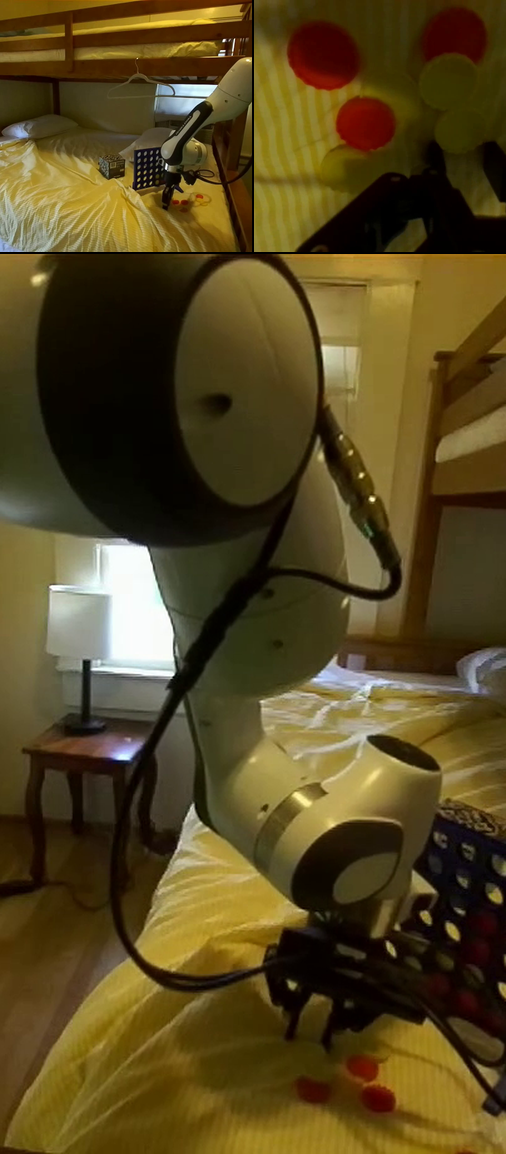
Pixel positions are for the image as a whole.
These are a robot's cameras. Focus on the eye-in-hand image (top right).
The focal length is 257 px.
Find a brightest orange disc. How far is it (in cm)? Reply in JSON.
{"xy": [366, 123], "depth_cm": 13.3}
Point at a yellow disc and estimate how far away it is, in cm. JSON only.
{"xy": [459, 130], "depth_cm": 14.2}
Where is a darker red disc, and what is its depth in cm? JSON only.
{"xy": [323, 55], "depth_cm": 11.7}
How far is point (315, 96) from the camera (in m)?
0.128
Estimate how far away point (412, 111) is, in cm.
13.8
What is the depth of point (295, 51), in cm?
11.5
